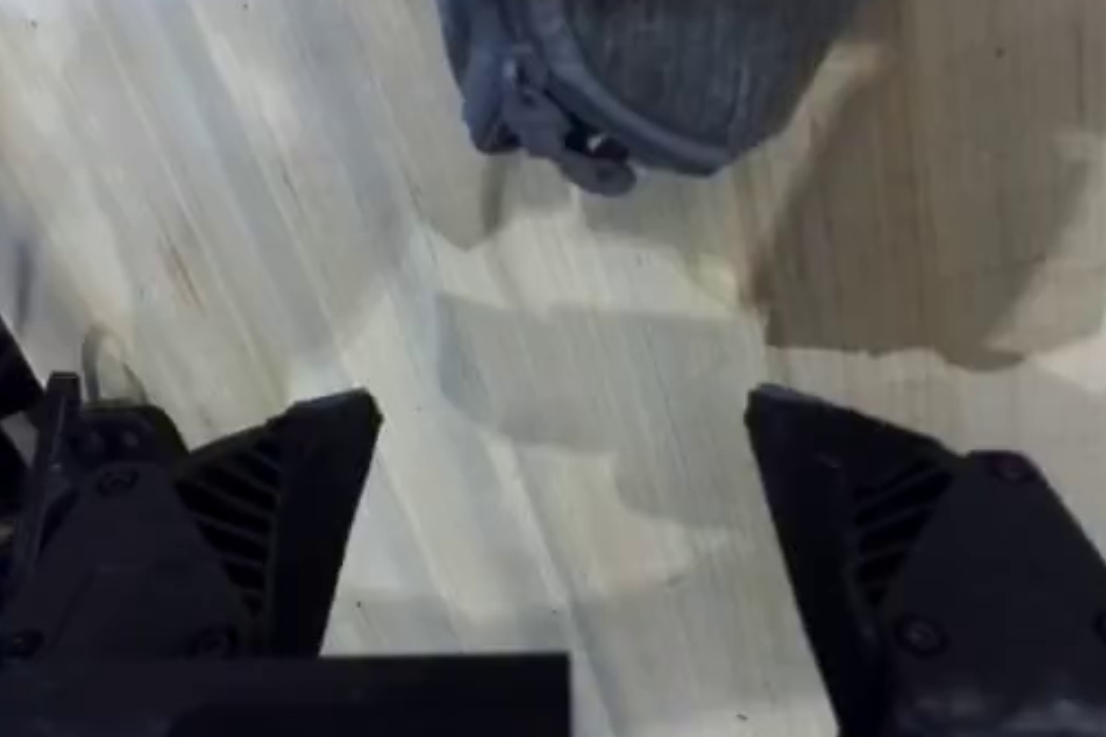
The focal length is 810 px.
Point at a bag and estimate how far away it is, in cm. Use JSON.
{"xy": [628, 67], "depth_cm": 13.5}
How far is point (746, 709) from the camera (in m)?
0.29
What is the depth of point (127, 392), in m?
0.34
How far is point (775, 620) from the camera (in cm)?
26.9
